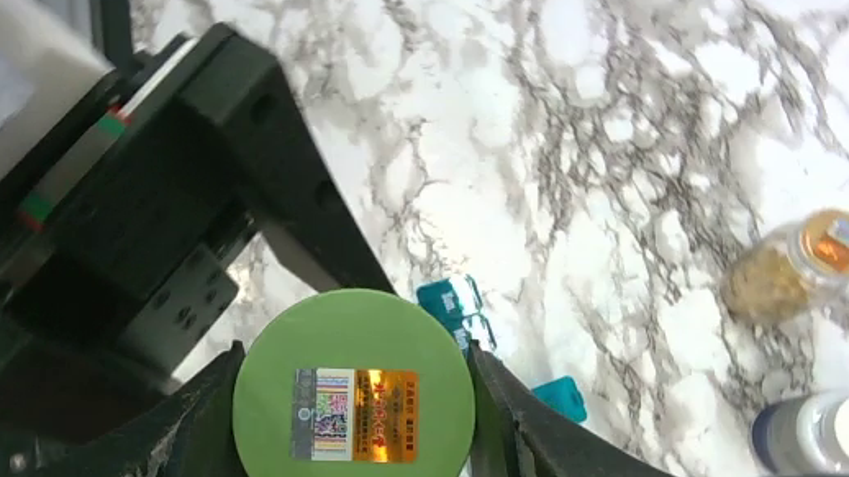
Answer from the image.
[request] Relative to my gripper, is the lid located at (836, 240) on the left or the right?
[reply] right
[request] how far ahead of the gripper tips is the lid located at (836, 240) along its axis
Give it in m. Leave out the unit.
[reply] 0.153
